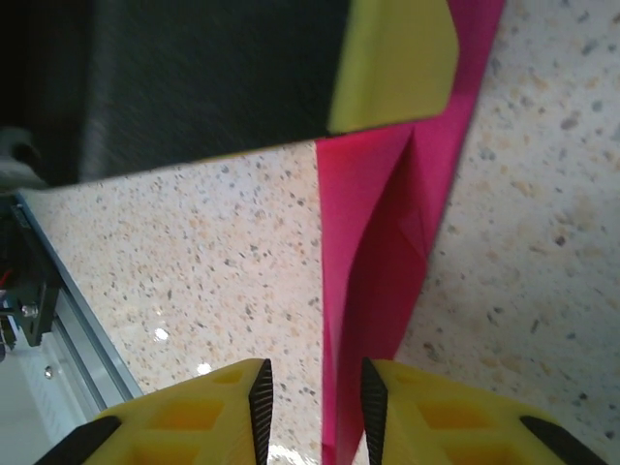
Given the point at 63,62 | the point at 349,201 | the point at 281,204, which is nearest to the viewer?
the point at 63,62

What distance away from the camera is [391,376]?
0.078m

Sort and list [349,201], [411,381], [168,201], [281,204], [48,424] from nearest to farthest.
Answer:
[411,381], [349,201], [281,204], [168,201], [48,424]

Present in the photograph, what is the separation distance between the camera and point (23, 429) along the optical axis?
0.327 meters

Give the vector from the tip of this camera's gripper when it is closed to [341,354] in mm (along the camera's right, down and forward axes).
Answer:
(8, 3, 27)

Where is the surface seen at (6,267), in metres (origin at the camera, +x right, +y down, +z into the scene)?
(-0.259, 0.027, 0.319)

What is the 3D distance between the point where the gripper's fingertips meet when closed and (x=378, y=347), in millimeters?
29

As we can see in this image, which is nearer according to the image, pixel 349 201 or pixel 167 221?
pixel 349 201

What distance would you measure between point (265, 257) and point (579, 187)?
0.103m

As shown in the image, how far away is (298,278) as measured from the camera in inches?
5.44

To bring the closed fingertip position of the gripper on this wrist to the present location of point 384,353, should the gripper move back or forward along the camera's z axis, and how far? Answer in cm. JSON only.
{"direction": "forward", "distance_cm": 2.1}

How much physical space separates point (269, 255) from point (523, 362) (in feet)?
0.297

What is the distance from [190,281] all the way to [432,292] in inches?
4.62

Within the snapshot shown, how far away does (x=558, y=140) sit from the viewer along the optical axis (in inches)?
3.47

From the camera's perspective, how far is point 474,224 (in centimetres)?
10.0

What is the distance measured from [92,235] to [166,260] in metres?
0.092

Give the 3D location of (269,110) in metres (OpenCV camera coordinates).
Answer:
(-0.006, -0.018, 0.053)

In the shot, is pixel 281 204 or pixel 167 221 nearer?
pixel 281 204

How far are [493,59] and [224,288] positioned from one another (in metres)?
0.128

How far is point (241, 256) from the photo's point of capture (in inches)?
6.20

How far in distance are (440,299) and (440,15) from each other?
0.070 m

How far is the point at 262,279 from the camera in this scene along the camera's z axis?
0.150 m

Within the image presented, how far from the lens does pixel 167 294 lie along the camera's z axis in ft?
0.633

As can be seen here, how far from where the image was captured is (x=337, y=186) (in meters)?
0.124

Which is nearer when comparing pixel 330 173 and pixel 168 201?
pixel 330 173

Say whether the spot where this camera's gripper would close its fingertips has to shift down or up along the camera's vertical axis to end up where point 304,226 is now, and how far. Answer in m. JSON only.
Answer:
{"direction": "up", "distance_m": 0.038}

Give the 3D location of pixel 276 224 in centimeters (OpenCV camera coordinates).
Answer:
(-1.3, -0.5, 14.5)
